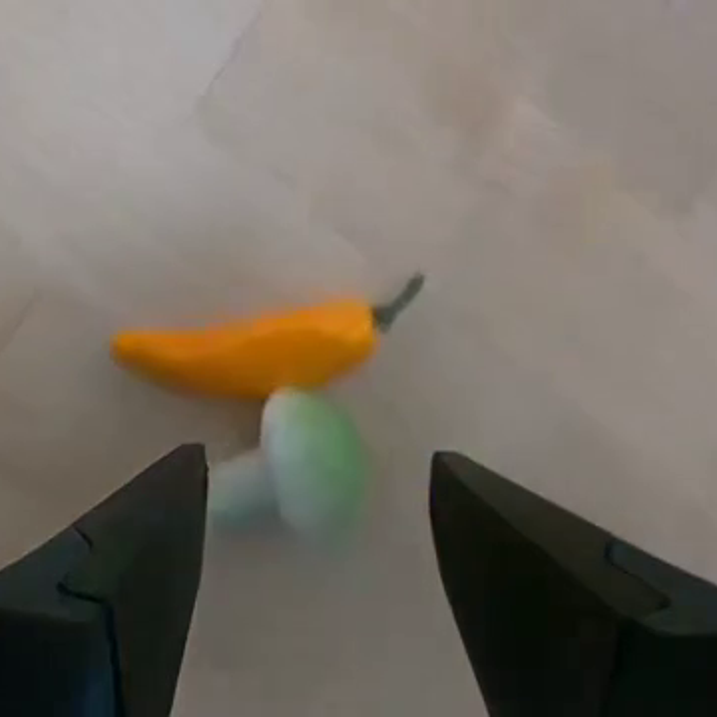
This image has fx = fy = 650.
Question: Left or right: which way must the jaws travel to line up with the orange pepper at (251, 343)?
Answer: My answer: left.

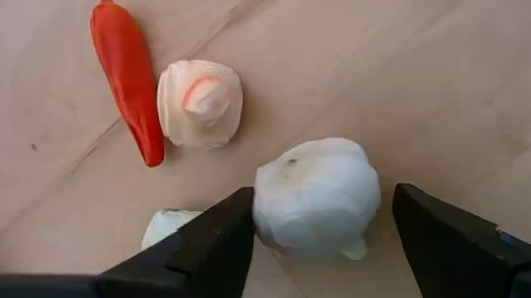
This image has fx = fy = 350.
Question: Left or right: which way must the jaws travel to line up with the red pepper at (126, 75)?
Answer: My answer: left.

